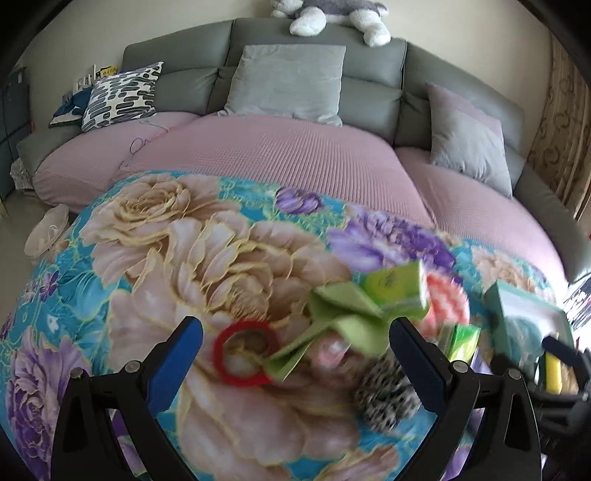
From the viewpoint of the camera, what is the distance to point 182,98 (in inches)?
28.24

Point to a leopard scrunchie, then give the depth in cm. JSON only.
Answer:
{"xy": [388, 396], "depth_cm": 12.5}

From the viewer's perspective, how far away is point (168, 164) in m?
0.373

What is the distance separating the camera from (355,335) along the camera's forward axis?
0.119 meters

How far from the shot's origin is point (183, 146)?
428 mm

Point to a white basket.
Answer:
(46,232)

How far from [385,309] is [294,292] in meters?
0.086

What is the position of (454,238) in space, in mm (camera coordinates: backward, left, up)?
(-318, -274, 29)

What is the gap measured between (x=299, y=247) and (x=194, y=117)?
82.7 centimetres

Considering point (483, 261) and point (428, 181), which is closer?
point (483, 261)

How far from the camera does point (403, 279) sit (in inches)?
7.01

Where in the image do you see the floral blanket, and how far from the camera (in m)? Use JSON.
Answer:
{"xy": [207, 259], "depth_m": 0.221}

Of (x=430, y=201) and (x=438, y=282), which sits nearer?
(x=438, y=282)

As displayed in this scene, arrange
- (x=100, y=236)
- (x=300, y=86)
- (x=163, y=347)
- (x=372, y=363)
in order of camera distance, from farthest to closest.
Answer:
(x=300, y=86) → (x=100, y=236) → (x=372, y=363) → (x=163, y=347)

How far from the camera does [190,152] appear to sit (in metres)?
0.406

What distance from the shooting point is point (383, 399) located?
0.409 ft

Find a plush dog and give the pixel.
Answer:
[332,14]

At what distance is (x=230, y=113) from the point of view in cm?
59.6

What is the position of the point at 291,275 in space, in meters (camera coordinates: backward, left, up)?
(-0.227, 0.003, -0.020)

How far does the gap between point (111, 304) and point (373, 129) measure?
888mm

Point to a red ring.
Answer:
(244,353)

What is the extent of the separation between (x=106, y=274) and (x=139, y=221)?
8.9 cm

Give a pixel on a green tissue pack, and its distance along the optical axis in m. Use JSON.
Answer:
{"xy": [397, 289], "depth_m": 0.175}
